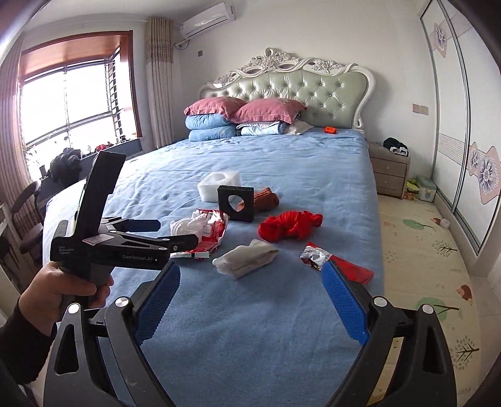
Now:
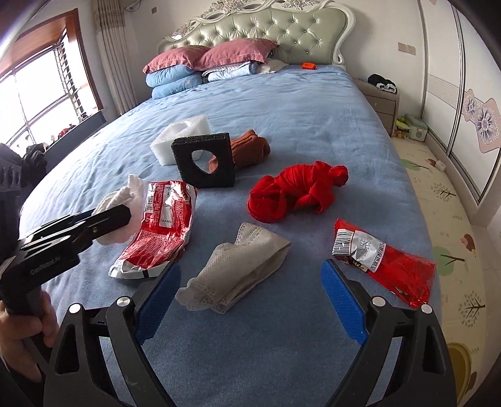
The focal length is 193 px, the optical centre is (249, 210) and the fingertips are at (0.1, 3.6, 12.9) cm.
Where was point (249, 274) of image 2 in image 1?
[252, 260]
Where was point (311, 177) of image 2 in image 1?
[296, 218]
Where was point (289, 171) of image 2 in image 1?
[284, 214]
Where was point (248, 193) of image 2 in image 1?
[259, 224]
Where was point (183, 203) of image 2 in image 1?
[220, 223]
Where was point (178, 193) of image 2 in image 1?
[217, 217]
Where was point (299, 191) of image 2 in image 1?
[289, 226]
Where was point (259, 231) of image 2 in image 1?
[262, 242]
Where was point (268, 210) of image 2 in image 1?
[269, 234]
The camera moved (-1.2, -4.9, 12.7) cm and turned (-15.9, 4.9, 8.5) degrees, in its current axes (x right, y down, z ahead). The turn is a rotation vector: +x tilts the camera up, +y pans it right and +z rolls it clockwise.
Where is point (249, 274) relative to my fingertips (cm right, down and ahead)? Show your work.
Match in image 1: (252, 260)
Lens distortion: small
Corrected for the turn = (252, 260) rotated by (15.9, -4.9, -8.5) degrees = (239, 206)
Parallax in y = 206 - 274 = -68 px
Pixels from centre = 206 - 210 = -4 px
Depth = (focal length * move down - pixels from centre * move ahead) / parallax = (193 * (-4.9) - (-4) * 12.7) / (-68) = (-945.7 - (-50.8)) / (-68) = -894.9 / (-68) = 13.2 cm
Right of the camera = (x - centre x) * depth / focal length = (249 - 249) * 13.2 / 193 = 0.0 cm
Down from the camera = (y - centre y) * depth / focal length = (274 - 210) * 13.2 / 193 = 4.4 cm
Offset = (right, down, depth) - fingertips = (0.0, 4.4, 13.2) - (0.1, 3.6, 12.9) = (-0.1, 0.8, 0.3) cm
Between the fingers? yes
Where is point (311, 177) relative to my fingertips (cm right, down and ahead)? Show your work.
Match in image 1: (296, 218)
Lens distortion: small
Corrected for the turn = (296, 218) rotated by (15.9, -4.9, -8.5) degrees = (277, 158)
Parallax in x = 277 - 311 = -34 px
Pixels from centre = 277 - 249 = 28 px
Depth = (focal length * move right - pixels from centre * move ahead) / parallax = (193 * (-1.2) - 28 * 12.7) / (-34) = (-231.6 - 355.6) / (-34) = -587.2 / (-34) = 17.3 cm
Right of the camera ~ 5.8 cm
Down from the camera ~ -3.1 cm
Offset = (right, down, depth) - fingertips = (5.8, -3.1, 17.3) - (0.1, 3.6, 12.9) = (5.7, -6.7, 4.4) cm
Between the fingers? no
